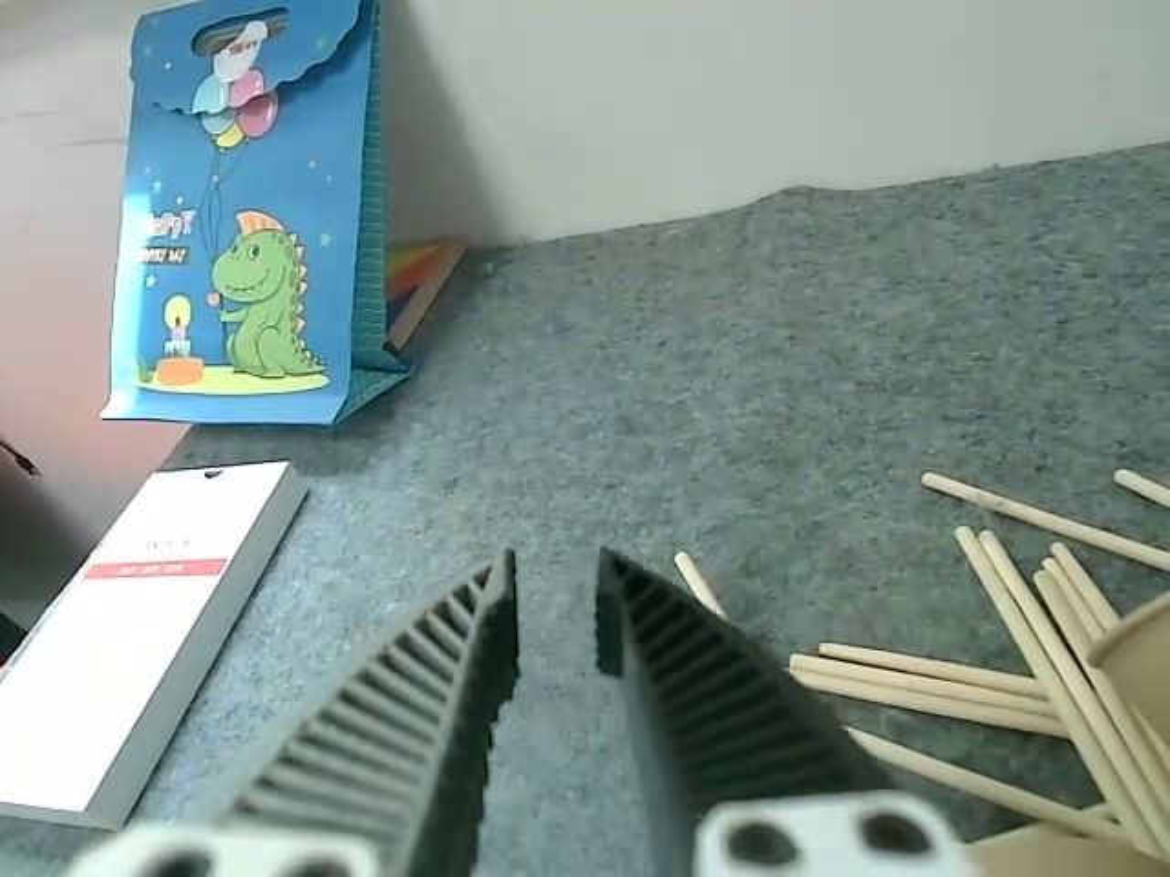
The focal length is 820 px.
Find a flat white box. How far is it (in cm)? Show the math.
Location: (130, 640)
Endpoints: (23, 818), (217, 467)
Size in pixels = sqrt((217 - 23)**2 + (818 - 467)**2) = 401 px
Real size ~ 18.7 cm
Distance = focal length * real size / size in pixels = 820 * 18.7 / 401 = 38.2 cm
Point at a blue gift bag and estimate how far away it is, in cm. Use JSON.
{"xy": [247, 211], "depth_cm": 48.6}
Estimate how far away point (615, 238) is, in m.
0.539
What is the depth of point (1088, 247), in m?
0.390
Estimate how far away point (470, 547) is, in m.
0.385
